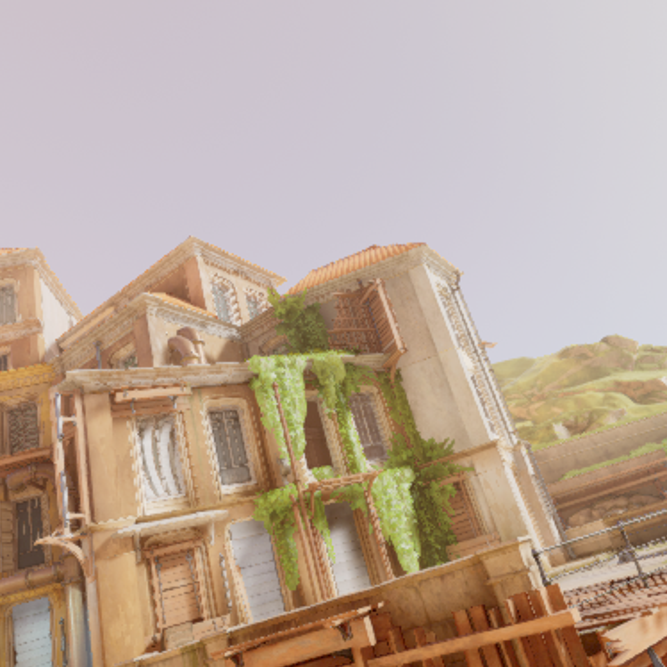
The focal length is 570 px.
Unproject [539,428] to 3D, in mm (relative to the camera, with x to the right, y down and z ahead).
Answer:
(10991, 5115, 29762)

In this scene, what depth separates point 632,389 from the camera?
3287 centimetres

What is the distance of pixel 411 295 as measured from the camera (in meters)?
23.2

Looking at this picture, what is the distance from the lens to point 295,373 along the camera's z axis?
19.9 m

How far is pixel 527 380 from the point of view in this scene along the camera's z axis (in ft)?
125

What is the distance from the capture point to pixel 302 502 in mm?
17666

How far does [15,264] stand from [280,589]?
70.7 ft

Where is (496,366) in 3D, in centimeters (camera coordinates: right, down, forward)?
(1295, 268, 4446)

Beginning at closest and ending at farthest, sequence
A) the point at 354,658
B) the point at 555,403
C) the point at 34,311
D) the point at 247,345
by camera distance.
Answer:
the point at 354,658, the point at 247,345, the point at 34,311, the point at 555,403

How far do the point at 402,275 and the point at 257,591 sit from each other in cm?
1317

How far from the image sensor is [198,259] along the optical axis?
2559cm

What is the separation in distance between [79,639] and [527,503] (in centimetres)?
1636

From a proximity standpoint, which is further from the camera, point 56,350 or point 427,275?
point 56,350

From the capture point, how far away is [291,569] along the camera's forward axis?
1673 cm

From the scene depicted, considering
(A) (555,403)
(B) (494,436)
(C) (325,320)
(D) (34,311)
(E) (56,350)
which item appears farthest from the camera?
(A) (555,403)

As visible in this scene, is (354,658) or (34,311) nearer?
(354,658)

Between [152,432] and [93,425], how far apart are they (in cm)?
177

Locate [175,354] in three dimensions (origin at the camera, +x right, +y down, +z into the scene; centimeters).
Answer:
(-597, 83, 2199)

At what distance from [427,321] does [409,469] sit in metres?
5.88

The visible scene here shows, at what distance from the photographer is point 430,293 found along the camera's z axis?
2278 centimetres

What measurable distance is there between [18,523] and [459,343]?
61.6 ft

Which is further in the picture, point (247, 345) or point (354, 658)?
point (247, 345)

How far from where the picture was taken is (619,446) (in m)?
24.3
